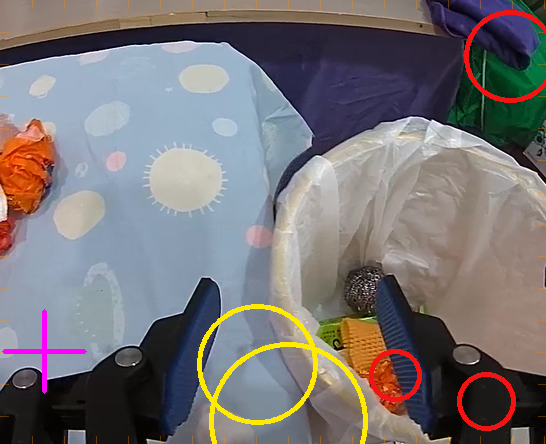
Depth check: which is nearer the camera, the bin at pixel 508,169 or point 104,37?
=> The bin at pixel 508,169
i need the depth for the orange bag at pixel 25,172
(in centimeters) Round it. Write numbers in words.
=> Twenty-three centimetres
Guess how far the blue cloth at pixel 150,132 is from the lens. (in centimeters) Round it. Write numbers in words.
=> Thirty-one centimetres
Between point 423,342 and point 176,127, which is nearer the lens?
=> Point 423,342
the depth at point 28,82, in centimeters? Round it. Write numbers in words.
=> Thirty-five centimetres
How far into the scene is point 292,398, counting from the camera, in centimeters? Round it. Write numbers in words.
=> Twenty-one centimetres
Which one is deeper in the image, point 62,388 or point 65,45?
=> Point 65,45
